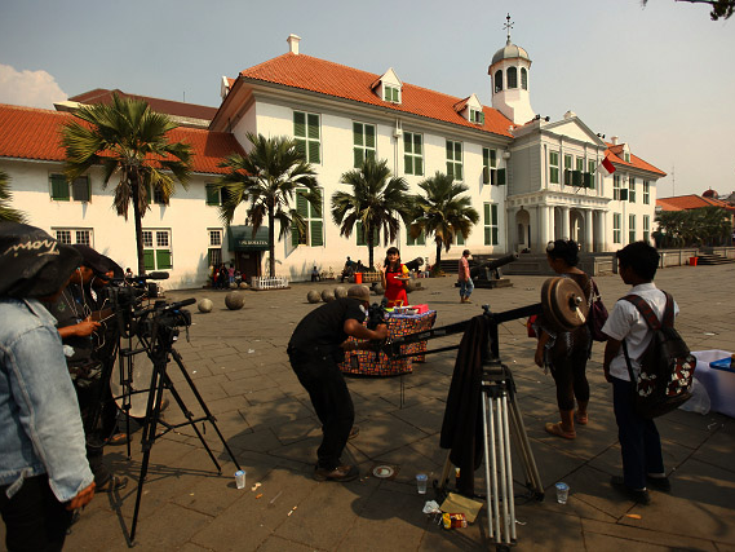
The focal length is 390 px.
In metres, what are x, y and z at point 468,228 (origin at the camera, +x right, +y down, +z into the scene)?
(5.99, -2.83, 22.61)

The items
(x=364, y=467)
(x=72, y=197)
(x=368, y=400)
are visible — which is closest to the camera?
(x=364, y=467)

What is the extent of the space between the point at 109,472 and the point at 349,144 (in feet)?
77.4

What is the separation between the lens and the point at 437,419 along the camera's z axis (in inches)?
160

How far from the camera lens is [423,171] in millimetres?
27741

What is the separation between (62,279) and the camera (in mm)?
1754

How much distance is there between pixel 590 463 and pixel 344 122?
79.6ft

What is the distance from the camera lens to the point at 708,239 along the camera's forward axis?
50016 millimetres

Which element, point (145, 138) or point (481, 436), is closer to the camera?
point (481, 436)

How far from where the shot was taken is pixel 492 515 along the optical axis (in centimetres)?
238

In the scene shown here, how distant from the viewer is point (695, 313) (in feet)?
30.7

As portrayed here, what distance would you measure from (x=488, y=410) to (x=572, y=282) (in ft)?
3.09

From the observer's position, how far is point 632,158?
1693 inches

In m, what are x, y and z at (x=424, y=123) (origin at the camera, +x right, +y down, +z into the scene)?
(4.07, -10.82, 27.21)

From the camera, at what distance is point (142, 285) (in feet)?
11.7

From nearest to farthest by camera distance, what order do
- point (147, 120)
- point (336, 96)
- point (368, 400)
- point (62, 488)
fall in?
point (62, 488), point (368, 400), point (147, 120), point (336, 96)

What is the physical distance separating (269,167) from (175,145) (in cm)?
373

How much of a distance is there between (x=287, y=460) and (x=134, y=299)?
186 centimetres

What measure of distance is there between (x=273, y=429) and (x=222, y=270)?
59.9 feet

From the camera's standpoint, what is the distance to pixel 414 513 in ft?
8.59

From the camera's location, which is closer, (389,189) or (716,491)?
(716,491)

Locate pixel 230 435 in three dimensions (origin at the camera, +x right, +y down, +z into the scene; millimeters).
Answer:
(-1377, 1605, 3936)

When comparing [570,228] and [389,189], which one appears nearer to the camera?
[389,189]
